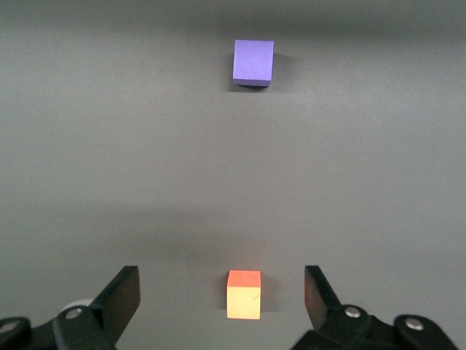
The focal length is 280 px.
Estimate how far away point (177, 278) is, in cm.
56.9
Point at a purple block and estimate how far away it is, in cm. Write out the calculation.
Position in the image: (253, 61)
Edges: (251, 85), (254, 41)
Size in the image = sqrt((254 - 251)^2 + (85 - 41)^2) = 44 px
Physical size ≈ 6.9 cm
Depth = focal length * physical size / size in the image = 280 * 6.9 / 44 = 43.9 cm
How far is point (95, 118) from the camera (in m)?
0.534
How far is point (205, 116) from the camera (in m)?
0.519
